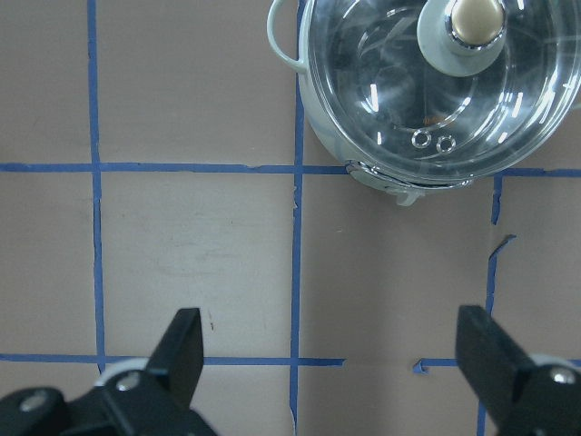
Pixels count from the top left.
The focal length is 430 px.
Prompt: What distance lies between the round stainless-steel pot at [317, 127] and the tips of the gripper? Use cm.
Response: roughly 29 cm

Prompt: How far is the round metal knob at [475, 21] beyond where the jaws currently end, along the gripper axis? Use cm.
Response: roughly 18 cm

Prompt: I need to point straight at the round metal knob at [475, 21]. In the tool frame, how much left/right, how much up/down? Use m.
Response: right: 0.11 m, then up: 0.14 m

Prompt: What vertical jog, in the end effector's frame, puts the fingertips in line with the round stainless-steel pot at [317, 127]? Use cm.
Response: up: 7 cm

